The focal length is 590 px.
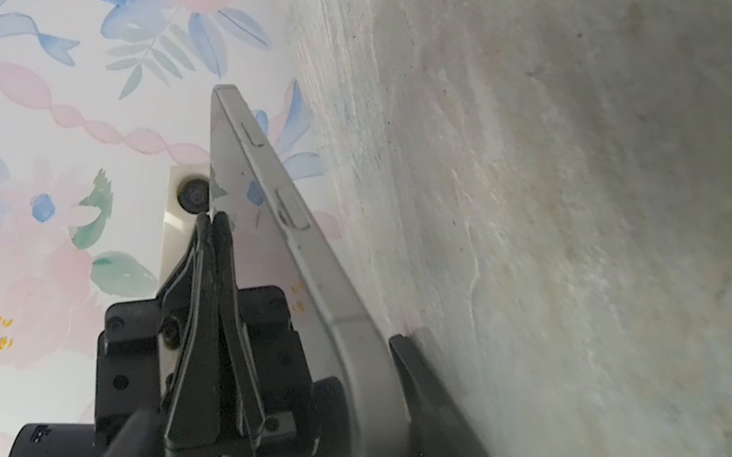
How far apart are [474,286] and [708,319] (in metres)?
0.14

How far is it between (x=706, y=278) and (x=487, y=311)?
0.457ft

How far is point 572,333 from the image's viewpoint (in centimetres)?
19.7

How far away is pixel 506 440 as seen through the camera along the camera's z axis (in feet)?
0.98

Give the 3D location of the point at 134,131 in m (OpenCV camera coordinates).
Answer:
(-0.283, -0.109, 0.678)

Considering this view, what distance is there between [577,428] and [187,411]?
0.432 ft

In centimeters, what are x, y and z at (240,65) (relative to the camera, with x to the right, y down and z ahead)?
(-16.0, -19.2, 70.5)

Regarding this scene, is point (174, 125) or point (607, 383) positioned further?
point (174, 125)

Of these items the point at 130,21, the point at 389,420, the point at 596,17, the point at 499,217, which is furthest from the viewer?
the point at 130,21

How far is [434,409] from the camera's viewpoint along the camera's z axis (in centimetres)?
38.7

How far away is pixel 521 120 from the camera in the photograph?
180 mm

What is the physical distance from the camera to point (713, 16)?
10.4 cm

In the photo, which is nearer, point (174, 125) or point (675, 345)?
point (675, 345)

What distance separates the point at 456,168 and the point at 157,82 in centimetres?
54.9

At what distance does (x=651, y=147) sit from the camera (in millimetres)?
131

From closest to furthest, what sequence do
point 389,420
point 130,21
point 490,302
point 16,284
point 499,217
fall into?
point 389,420
point 499,217
point 490,302
point 16,284
point 130,21

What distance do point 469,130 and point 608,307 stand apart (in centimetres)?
7.7

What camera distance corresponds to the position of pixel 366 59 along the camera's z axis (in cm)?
33.7

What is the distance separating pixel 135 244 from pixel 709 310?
63.5 centimetres

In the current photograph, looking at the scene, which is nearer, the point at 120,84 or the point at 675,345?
the point at 675,345

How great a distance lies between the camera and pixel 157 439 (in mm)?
94

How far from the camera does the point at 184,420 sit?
22.2cm

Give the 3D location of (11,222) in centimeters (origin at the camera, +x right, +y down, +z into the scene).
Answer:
(-41.2, -0.5, 64.5)
